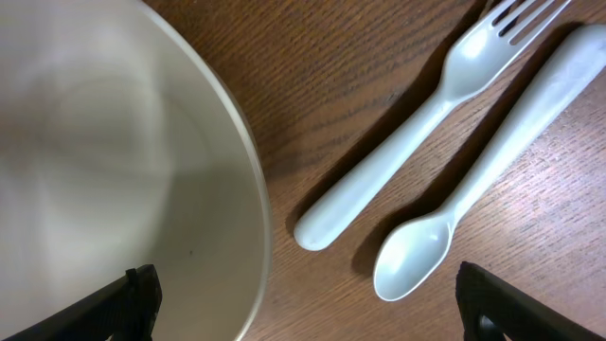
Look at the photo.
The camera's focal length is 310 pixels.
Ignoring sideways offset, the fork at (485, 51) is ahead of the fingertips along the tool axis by 7 cm.
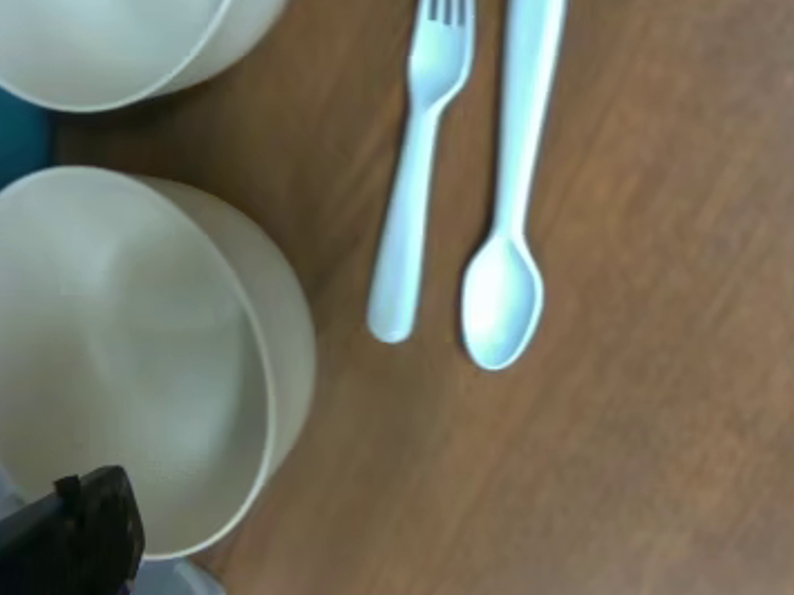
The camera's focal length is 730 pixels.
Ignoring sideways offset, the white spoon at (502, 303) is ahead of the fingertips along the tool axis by 19 cm.
